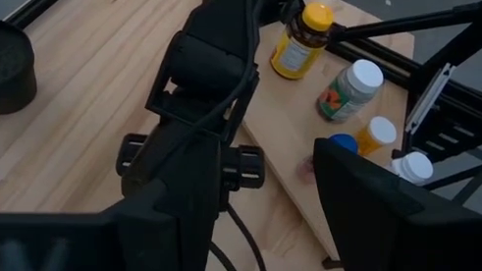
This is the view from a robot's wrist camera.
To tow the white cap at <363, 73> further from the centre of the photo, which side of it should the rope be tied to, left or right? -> Right
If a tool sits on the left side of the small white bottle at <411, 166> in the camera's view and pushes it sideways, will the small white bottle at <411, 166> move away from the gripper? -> Yes
